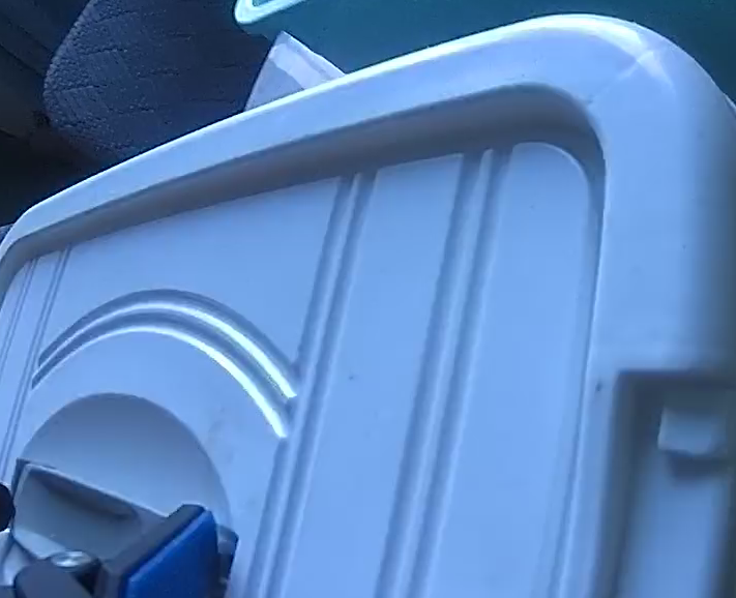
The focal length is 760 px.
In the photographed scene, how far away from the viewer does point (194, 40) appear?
1.122 meters

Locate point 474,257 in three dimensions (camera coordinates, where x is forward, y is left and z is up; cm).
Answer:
(11.8, -1.6, 0.7)

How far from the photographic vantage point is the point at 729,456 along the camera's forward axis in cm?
8.0

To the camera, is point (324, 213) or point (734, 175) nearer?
point (734, 175)

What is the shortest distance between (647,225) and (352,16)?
12.61 inches

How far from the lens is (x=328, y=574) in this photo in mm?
116

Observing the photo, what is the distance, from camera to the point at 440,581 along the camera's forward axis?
0.337 feet

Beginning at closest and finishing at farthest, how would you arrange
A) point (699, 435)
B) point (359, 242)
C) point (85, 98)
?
1. point (699, 435)
2. point (359, 242)
3. point (85, 98)

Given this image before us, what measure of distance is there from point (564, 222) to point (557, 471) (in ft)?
0.118

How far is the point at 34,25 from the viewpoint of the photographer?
1234mm

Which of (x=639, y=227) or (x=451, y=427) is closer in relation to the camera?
(x=639, y=227)

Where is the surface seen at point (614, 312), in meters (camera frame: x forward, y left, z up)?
(0.089, -0.029, -0.001)

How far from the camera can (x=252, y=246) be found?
157 mm

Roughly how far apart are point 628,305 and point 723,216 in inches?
0.64

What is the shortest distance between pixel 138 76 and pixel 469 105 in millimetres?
1076

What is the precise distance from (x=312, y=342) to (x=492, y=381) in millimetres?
39

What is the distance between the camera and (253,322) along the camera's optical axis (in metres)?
0.149

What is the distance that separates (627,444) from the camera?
0.282 ft

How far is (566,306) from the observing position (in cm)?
10.5

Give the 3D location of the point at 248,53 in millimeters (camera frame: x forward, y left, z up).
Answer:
(1152, 188, 382)

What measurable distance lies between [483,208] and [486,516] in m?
0.048

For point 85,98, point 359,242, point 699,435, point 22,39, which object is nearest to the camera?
point 699,435

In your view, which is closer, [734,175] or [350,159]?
[734,175]
